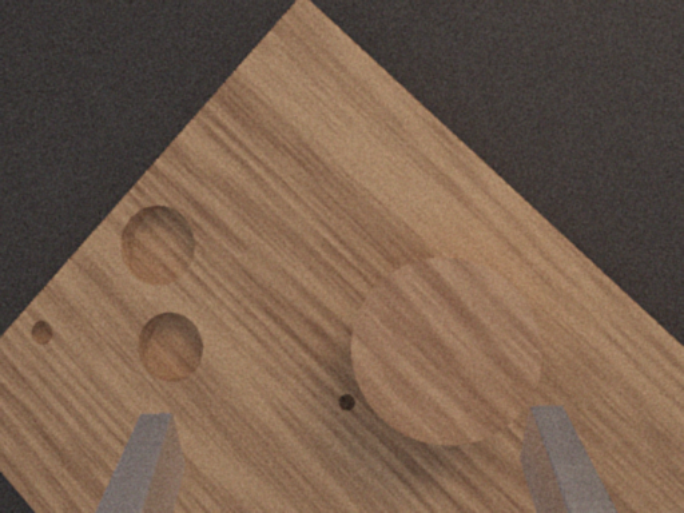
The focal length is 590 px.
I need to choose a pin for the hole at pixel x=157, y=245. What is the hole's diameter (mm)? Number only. 26
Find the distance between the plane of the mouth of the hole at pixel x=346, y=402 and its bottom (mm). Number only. 6
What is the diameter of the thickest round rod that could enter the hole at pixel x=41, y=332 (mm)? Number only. 8
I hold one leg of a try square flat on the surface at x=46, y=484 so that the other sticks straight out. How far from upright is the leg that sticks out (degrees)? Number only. 0
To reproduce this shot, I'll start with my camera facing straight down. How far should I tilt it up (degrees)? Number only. 10
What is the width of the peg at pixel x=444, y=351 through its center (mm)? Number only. 47
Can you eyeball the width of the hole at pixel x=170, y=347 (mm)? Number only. 23
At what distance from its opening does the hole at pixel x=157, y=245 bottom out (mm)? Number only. 8
